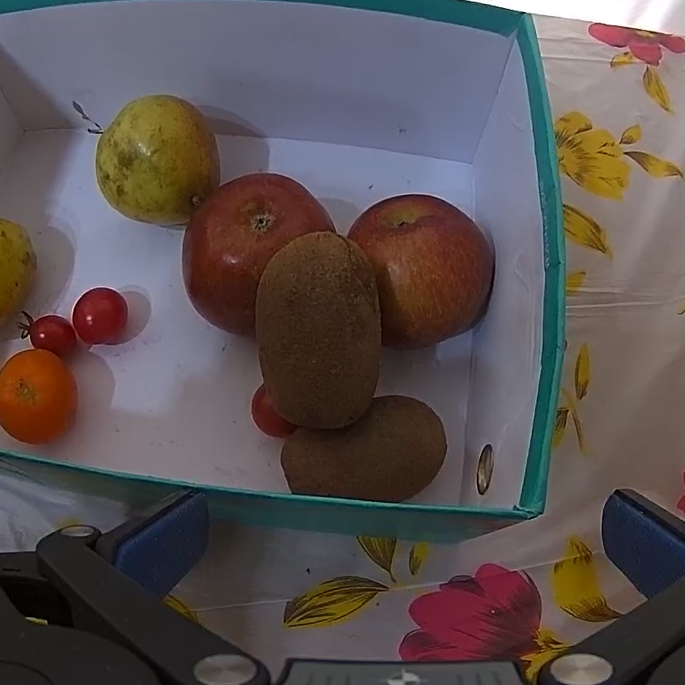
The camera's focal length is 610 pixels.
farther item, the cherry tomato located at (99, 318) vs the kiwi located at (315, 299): the cherry tomato
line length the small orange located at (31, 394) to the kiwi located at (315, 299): 0.13 m
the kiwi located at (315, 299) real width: 0.05 m
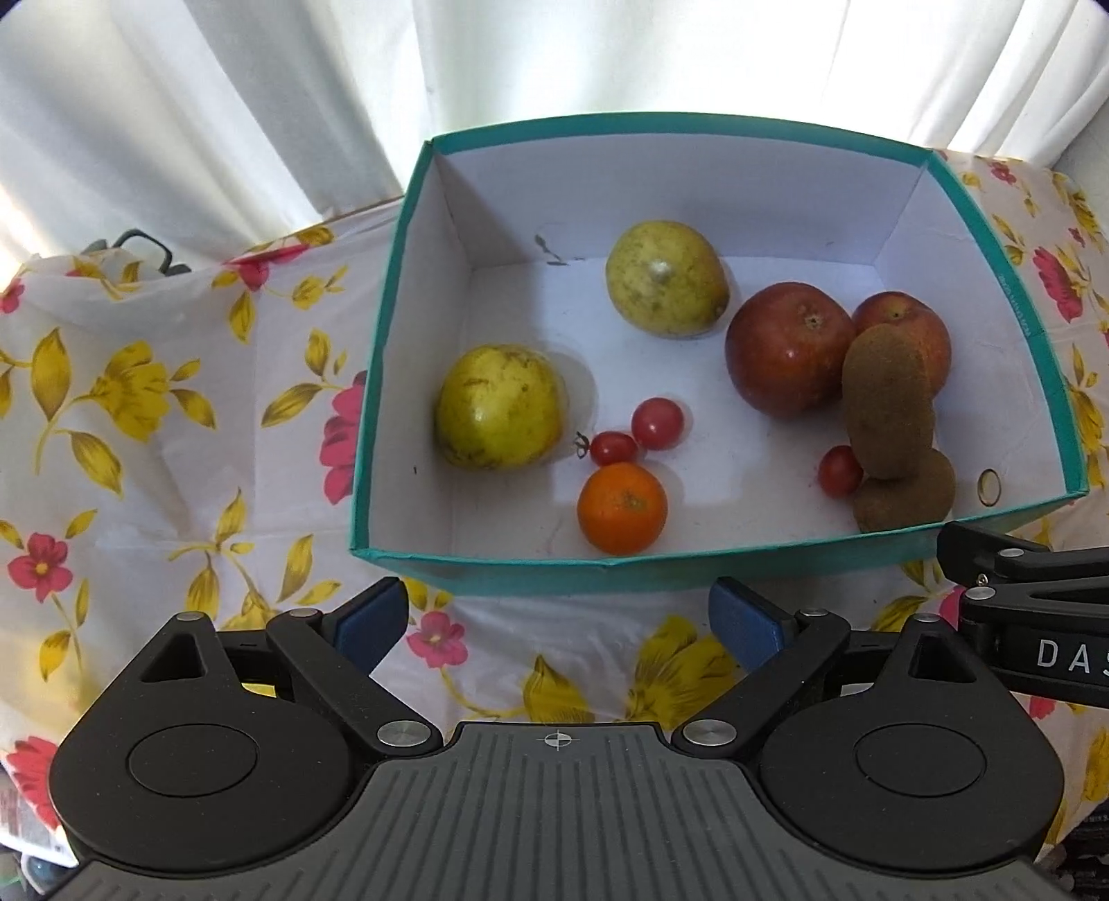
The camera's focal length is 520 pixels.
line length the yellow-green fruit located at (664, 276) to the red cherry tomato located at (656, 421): 0.07 m
